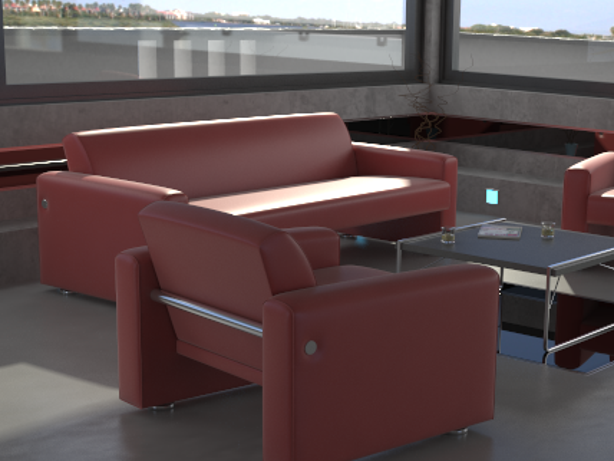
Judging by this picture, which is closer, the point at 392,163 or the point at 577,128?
the point at 392,163

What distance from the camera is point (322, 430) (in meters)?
4.47

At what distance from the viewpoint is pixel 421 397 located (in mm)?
4745

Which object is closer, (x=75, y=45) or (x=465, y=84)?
(x=75, y=45)

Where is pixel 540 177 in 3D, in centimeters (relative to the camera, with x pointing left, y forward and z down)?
(-188, 1019, -43)

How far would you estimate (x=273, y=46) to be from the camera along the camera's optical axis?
9622 mm

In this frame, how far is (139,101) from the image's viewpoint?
337 inches

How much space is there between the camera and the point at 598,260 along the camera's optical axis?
6397mm

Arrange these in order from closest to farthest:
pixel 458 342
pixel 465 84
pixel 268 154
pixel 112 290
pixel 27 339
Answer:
pixel 458 342 < pixel 27 339 < pixel 112 290 < pixel 268 154 < pixel 465 84

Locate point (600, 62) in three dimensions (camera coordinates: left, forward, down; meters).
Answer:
(-2.31, 9.95, -1.33)

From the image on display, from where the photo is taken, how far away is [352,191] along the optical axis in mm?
7762

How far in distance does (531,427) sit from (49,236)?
327cm

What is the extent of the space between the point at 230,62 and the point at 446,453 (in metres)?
5.08

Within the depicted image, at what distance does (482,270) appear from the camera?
4908 mm

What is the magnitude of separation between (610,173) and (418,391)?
4137 millimetres

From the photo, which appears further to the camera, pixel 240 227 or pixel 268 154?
pixel 268 154

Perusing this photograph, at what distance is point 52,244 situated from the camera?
725cm

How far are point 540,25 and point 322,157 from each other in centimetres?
272

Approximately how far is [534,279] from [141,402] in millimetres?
3366

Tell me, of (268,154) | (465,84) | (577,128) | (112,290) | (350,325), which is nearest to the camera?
(350,325)

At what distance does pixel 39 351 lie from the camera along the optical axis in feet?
20.3

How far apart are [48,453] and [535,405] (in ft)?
6.54

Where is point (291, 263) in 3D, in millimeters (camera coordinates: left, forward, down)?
(50, 4518, 117)
